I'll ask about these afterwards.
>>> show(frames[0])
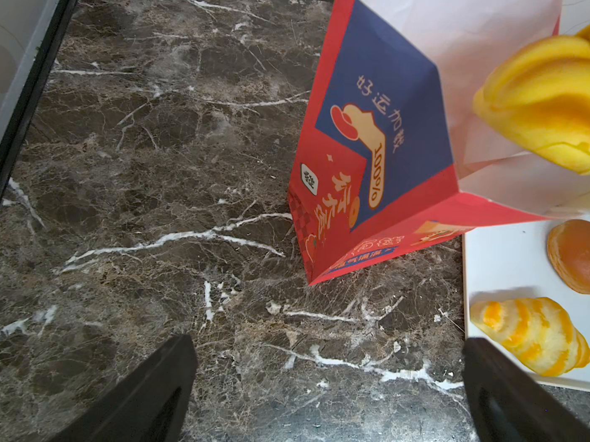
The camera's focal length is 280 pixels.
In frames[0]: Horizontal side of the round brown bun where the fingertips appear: left
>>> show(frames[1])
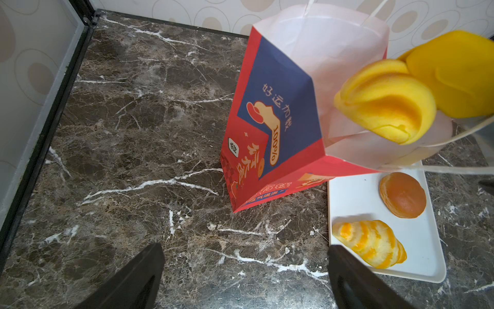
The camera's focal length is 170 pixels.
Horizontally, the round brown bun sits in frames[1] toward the right.
